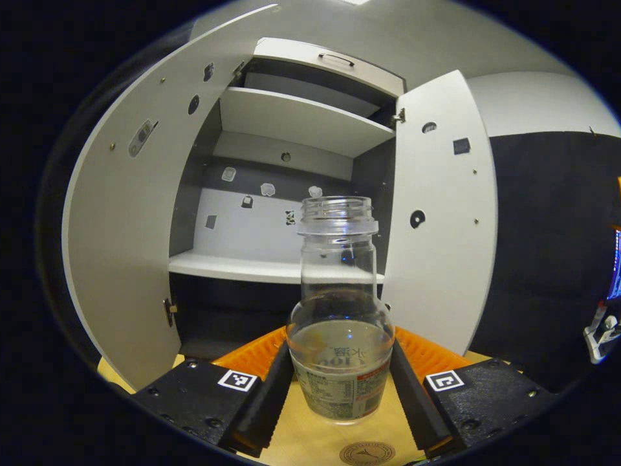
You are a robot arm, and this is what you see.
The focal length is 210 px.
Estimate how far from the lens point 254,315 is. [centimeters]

54.6

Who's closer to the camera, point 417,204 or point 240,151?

point 417,204

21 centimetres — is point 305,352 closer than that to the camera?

yes

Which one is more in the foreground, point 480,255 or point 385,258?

point 480,255

